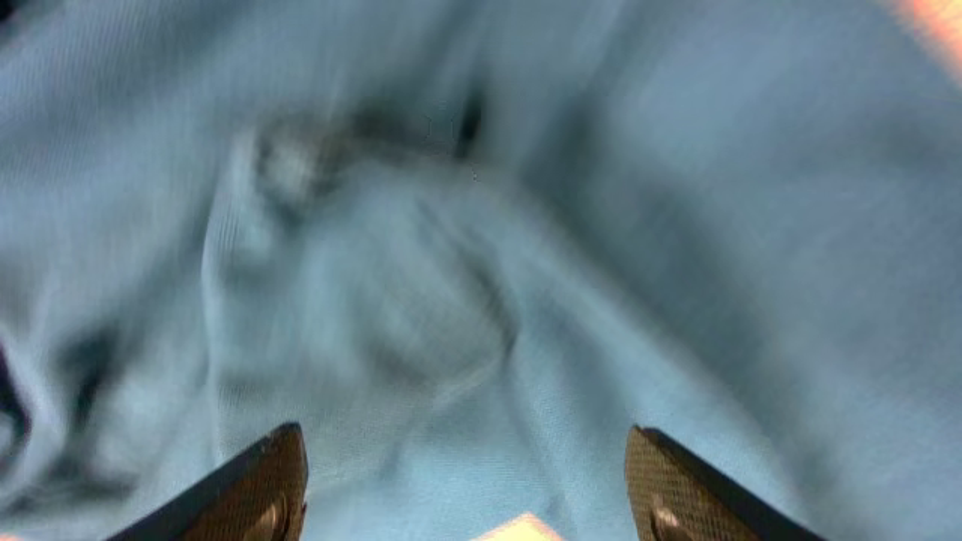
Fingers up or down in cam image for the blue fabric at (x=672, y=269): Up
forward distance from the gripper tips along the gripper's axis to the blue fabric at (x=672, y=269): 57 millimetres
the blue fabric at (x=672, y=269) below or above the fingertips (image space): Above
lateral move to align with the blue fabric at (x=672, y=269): Right 56 millimetres
